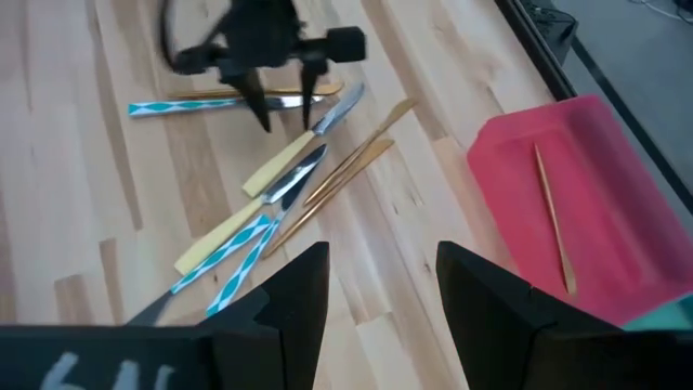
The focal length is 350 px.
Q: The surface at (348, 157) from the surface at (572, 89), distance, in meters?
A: 0.357 m
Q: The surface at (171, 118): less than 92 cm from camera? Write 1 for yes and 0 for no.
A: 1
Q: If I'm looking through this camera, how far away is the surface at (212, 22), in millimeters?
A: 477 mm
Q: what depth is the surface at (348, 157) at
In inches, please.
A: 17.4 in
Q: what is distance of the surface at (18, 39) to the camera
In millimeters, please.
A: 424 mm
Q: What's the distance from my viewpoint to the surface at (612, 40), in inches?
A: 75.4 in
